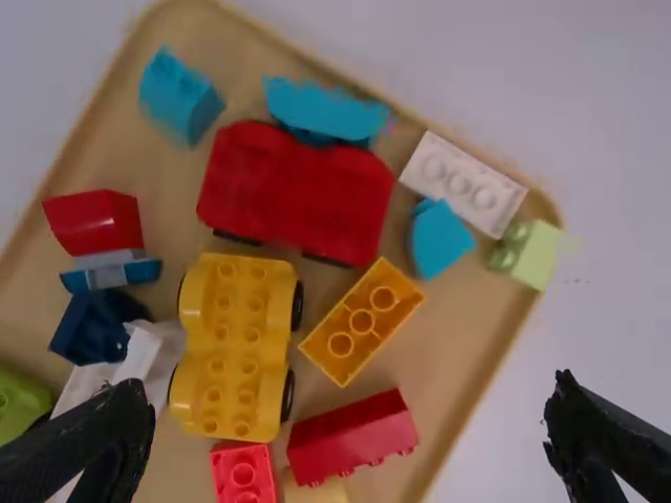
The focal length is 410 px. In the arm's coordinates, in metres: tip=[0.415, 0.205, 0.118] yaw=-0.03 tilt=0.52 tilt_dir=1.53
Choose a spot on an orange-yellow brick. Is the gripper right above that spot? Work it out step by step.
Orange-yellow brick: at (362, 322)
Going straight down, the gripper lands at: (345, 336)
Error right in the image ≈ 0.010 m
Error up in the image ≈ 0.007 m
Image right, in the arm's axes = (cos(yaw), sin(yaw)) = (cos(-0.03), sin(-0.03)) = (1.000, -0.030)
Image up, in the arm's axes = (-sin(yaw), cos(yaw)) = (0.030, 1.000)
Move = error right × image right + error up × image up = 0.010 × (1.000, -0.030) + 0.007 × (0.030, 1.000) = (0.010, 0.007) m
New position = tip + move = (0.415, 0.205) + (0.010, 0.007) = (0.425, 0.212) m
Length of the move = √(0.010² + 0.007²) = 0.012 m
Lined up (within 0.02 m)? 0.012 < 0.02, so yes
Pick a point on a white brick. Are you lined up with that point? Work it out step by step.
White brick: at (462, 184)
Going straight down, the gripper lands at: (345, 336)
Error right in the image ≈ 0.067 m
Error up in the image ≈ 0.082 m
Image right, in the arm's axes = (cos(yaw), sin(yaw)) = (cos(-0.03), sin(-0.03)) = (1.000, -0.030)
Image up, in the arm's axes = (-sin(yaw), cos(yaw)) = (0.030, 1.000)
Move = error right × image right + error up × image up = 0.067 × (1.000, -0.030) + 0.082 × (0.030, 1.000) = (0.069, 0.080) m
New position = tip + move = (0.415, 0.205) + (0.069, 0.080) = (0.484, 0.285) m
Length of the move = √(0.069² + 0.080²) = 0.106 m
Lined up (within 0.02 m)? 0.106 ≥ 0.02, so no
